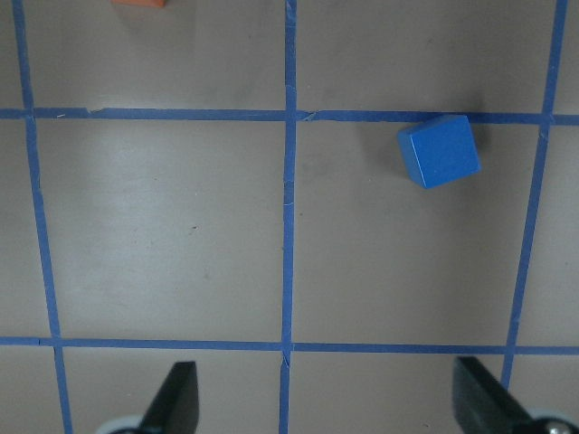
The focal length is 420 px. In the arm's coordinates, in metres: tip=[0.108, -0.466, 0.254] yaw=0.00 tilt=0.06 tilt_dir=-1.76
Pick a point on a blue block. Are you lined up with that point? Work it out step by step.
Blue block: at (439, 149)
Where the gripper would land: (306, 230)
Gap right in the image ≈ 0.109 m
Gap up in the image ≈ 0.078 m
Image right, in the arm's axes = (cos(yaw), sin(yaw)) = (cos(0.00), sin(0.00)) = (1.000, 0.000)
Image up, in the arm's axes = (-sin(yaw), cos(yaw)) = (0.000, 1.000)
Move = gap right * image right + gap up * image up = 0.109 * (1.000, 0.000) + 0.078 * (0.000, 1.000) = (0.109, 0.078) m
Target = tip + move = (0.108, -0.466) + (0.109, 0.078) = (0.217, -0.388) m
Length of the move = sqrt(0.109^2 + 0.078^2) = 0.134 m
Lined up (within 0.02 m)? 0.134 >= 0.02, so no
